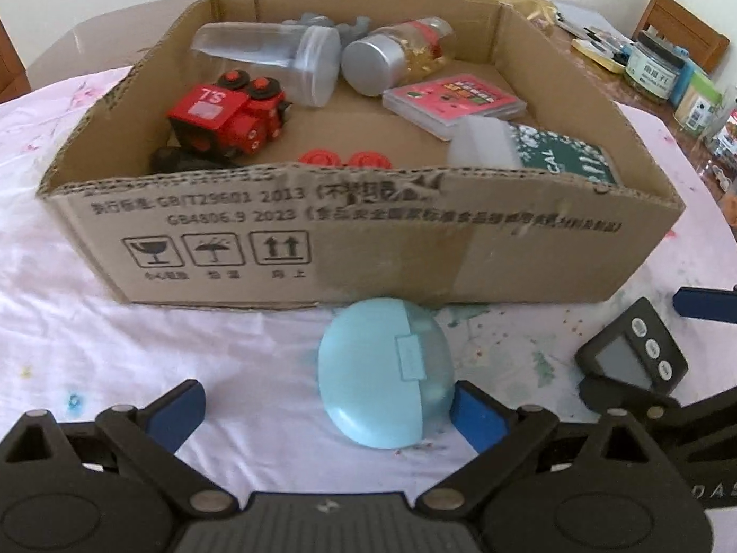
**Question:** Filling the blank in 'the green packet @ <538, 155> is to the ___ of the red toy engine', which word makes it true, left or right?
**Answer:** right

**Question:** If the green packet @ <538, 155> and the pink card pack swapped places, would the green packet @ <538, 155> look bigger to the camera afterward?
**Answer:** no

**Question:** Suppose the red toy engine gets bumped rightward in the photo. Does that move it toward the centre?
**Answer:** yes

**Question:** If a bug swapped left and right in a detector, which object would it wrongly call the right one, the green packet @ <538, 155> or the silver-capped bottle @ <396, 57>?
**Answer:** the silver-capped bottle

